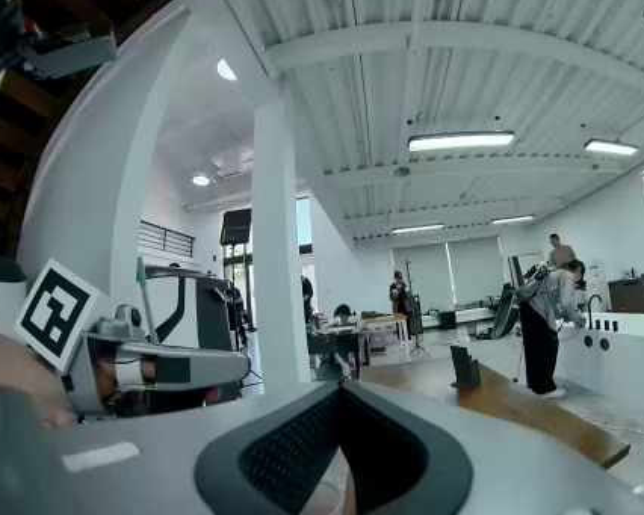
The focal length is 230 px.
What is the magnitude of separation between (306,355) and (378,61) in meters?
2.32

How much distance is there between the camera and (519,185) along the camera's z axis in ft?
10.49

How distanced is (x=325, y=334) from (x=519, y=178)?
4119 millimetres

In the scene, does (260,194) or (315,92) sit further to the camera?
(315,92)

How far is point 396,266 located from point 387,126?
2.94 m

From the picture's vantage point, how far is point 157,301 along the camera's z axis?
96.8 cm

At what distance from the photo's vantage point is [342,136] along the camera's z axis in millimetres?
2491

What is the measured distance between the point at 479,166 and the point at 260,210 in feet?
9.72

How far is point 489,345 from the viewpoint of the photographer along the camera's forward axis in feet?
10.58

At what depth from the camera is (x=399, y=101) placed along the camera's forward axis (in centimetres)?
193.2

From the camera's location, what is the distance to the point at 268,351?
128.0 cm

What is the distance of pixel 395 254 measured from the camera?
4.61 meters

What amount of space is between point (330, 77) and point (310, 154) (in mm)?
952

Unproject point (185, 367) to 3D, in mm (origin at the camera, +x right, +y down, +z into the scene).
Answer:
(-106, 82, 150)

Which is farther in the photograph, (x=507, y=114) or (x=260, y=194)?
(x=507, y=114)

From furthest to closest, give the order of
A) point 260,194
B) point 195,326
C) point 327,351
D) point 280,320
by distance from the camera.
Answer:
point 327,351 → point 260,194 → point 280,320 → point 195,326

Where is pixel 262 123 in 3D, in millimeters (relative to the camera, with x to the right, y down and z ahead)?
(-467, -1027, 1597)

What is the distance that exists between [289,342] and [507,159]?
3.59 meters

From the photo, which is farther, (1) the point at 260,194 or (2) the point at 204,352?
(1) the point at 260,194

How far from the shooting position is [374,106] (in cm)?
202.2

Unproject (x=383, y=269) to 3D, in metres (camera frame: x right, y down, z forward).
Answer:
(1.257, 0.244, 4.548)

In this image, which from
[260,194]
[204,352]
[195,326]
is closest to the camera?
[204,352]

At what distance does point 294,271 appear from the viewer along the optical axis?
139.6 cm
